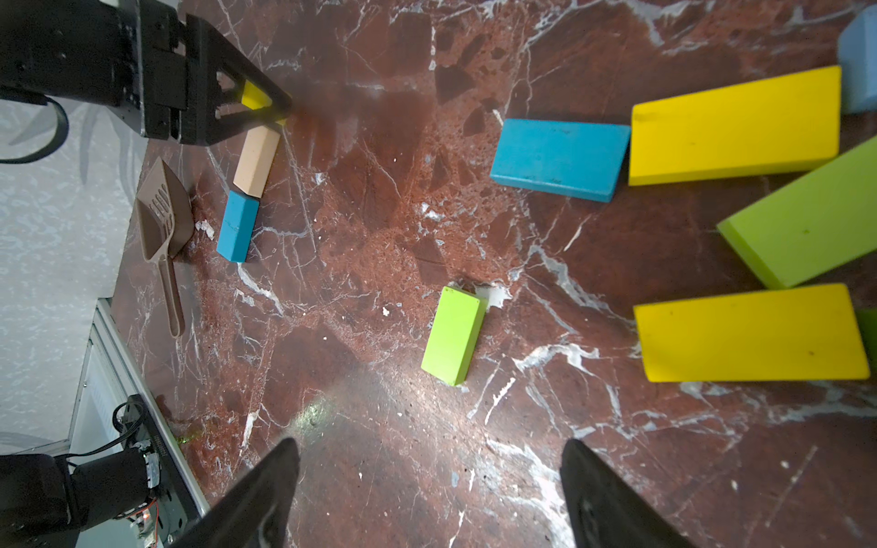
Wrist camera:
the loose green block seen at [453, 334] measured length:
50mm
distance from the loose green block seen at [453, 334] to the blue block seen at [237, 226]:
239mm
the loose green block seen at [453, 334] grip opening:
26mm
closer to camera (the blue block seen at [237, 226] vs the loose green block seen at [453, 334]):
The loose green block
